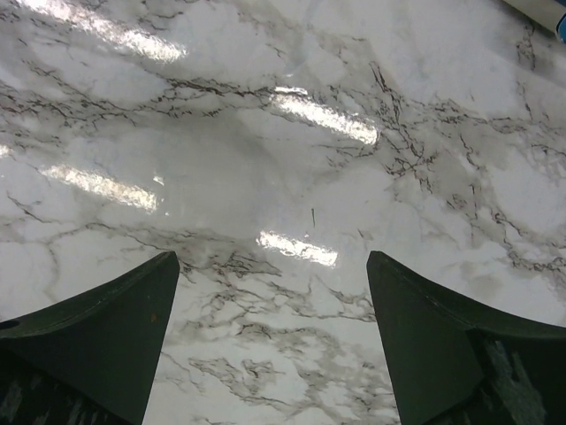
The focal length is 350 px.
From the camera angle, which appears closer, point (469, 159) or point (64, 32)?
point (64, 32)

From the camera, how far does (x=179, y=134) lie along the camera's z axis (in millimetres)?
219

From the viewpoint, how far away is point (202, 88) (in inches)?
8.36

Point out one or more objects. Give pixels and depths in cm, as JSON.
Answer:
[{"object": "marble table", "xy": [292, 159], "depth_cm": 23.1}]

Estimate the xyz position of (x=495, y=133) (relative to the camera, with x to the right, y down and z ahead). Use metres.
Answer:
(0.147, -0.056, 0.240)

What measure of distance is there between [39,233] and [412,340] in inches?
9.39

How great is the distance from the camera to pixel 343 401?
0.966ft

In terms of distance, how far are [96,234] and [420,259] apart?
9.14 inches

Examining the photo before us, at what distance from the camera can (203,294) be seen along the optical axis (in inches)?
9.93

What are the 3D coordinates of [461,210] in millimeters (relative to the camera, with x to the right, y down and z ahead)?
(129, -3, 254)

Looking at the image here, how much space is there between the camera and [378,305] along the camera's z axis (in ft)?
0.440

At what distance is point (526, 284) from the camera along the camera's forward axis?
0.916 feet

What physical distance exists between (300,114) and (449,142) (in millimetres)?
106

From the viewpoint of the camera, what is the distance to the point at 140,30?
200 millimetres

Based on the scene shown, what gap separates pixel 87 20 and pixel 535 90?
0.287 metres

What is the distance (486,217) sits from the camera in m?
0.258

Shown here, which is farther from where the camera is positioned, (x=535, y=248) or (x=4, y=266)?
(x=535, y=248)

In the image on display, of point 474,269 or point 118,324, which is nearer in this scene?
point 118,324
